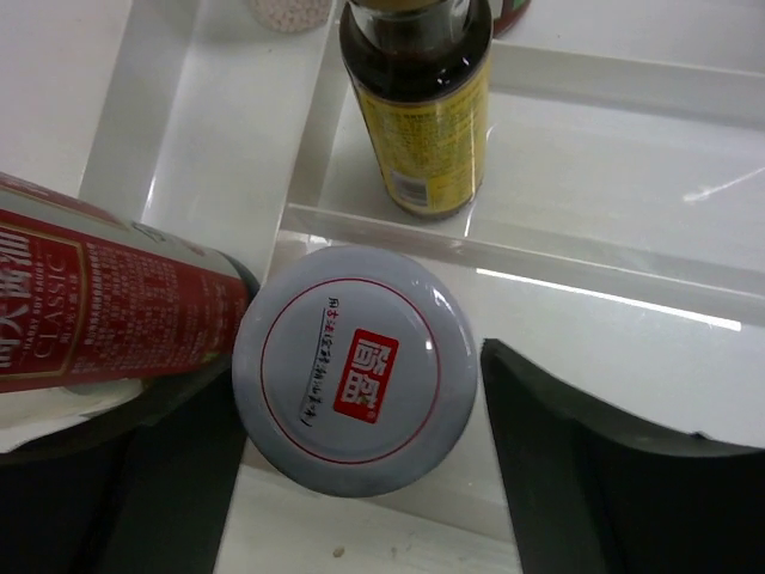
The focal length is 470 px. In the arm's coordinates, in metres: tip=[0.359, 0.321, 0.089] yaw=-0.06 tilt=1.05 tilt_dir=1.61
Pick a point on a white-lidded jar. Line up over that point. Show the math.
White-lidded jar: at (356, 361)
Where the gripper would land: (368, 352)
Gap right in the image: about 0.005 m, ignoring height (the point only appears left of the landing spot because of the viewpoint)
Gap up in the image: about -0.005 m
Image right, in the arm's axes = (cos(yaw), sin(yaw)) = (cos(-0.06), sin(-0.06)) = (0.998, -0.060)
Image up, in the arm's axes = (-sin(yaw), cos(yaw)) = (0.060, 0.998)
Move = gap right * image right + gap up * image up = 0.005 * (0.998, -0.060) + (-0.005) * (0.060, 0.998) = (0.005, -0.005) m
Goal = tip + move = (0.359, 0.321) + (0.005, -0.005) = (0.364, 0.316) m
Distance to move = sqrt(0.005^2 + (-0.005)^2) = 0.007 m
Lined up before moving (within 0.02 m)? 0.007 < 0.02, so yes
